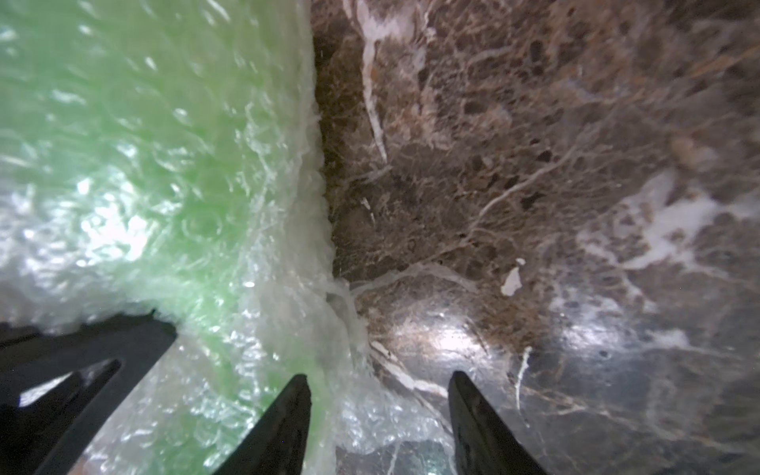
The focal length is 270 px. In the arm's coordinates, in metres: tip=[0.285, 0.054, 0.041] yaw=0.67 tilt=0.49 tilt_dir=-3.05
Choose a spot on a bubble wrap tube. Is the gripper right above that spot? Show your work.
Bubble wrap tube: at (162, 182)
Where the gripper would land: (408, 339)
Offset right in the picture ≈ -0.051 m
Offset up in the picture ≈ 0.067 m
Picture right, in the arm's axes = (cos(yaw), sin(yaw)) = (cos(0.67), sin(0.67)) = (0.784, 0.621)
Picture up, in the arm's axes = (-sin(yaw), cos(yaw)) = (-0.621, 0.784)
Move = offset right · picture right + offset up · picture up = -0.051 · (0.784, 0.621) + 0.067 · (-0.621, 0.784) = (-0.082, 0.021) m
New position = tip + move = (0.285, 0.054) + (-0.082, 0.021) = (0.203, 0.075) m
Length of the move = √((-0.082)² + 0.021²) = 0.085 m
Lined up (within 0.02 m)? 0.085 ≥ 0.02, so no
